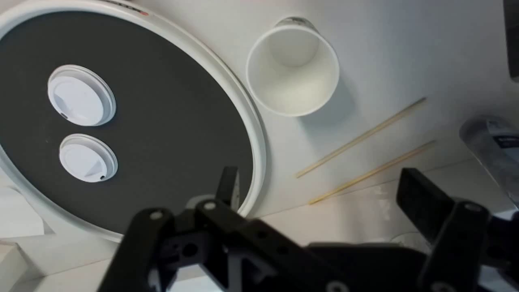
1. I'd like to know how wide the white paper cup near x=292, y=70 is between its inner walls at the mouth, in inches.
3.2
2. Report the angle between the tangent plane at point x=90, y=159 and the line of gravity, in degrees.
87
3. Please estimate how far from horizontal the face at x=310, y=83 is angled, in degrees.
84
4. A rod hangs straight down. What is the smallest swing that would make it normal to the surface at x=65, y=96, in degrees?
1
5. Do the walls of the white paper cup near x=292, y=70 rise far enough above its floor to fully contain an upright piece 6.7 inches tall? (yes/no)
No
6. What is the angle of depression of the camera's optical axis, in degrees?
55
